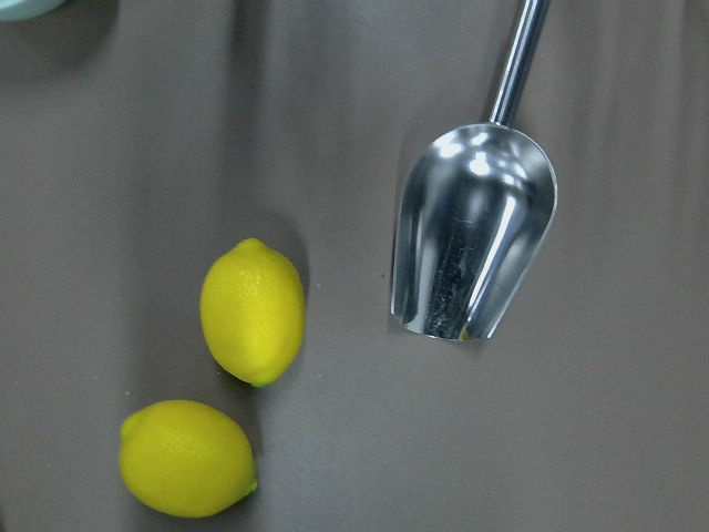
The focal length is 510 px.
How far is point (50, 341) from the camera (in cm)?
35.7
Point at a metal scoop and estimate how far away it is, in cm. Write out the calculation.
Location: (479, 204)
Edges: (433, 142), (555, 203)
Span in the image = √((555 - 433)² + (203 - 142)²) = 136 px
Physical span ≈ 8.6 cm
Depth = focal length × physical span / span in the image = 510 × 8.6 / 136 = 32.2 cm
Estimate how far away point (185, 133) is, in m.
0.353
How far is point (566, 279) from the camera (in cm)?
36.8
